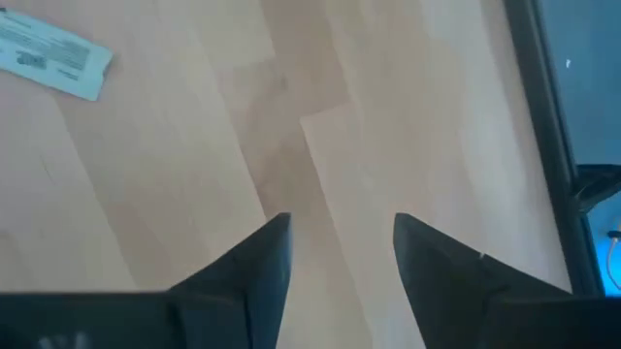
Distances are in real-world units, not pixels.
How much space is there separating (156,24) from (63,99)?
0.07m

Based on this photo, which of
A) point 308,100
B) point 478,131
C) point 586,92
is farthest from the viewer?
point 586,92

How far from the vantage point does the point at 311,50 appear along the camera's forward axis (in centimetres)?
23.7

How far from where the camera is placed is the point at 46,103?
181 mm

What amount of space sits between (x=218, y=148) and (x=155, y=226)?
0.210 feet

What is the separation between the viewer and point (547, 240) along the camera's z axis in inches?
13.05

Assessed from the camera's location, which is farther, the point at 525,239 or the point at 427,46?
the point at 525,239

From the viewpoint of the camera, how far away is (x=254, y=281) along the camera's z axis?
0.06 m

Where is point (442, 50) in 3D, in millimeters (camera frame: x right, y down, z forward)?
(118, -108, 280)

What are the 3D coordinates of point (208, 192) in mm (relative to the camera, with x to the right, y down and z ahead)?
(-69, 14, 213)

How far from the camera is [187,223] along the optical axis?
0.21 meters

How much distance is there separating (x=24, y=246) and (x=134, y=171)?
2.77 inches

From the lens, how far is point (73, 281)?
18.6 cm

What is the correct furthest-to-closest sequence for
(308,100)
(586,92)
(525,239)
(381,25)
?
(586,92) > (525,239) > (381,25) > (308,100)

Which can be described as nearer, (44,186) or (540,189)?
(44,186)

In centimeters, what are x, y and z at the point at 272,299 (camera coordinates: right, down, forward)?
(-1.0, 3.2, 7.9)

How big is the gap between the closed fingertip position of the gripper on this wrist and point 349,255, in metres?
0.15

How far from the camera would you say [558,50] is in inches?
12.77

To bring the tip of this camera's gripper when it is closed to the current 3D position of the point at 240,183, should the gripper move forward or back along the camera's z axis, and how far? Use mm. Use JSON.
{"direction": "forward", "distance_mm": 111}

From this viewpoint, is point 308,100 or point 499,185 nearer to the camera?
point 308,100

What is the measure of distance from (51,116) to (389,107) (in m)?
0.23

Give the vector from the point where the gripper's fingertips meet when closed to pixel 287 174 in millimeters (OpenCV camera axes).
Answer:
(-27, -17, 122)

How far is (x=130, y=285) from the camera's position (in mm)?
197

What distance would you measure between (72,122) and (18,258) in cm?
8.2

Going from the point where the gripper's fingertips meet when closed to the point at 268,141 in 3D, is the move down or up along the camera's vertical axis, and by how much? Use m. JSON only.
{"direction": "up", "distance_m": 0.041}

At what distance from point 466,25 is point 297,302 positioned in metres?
0.28

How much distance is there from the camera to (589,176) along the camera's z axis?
0.33m
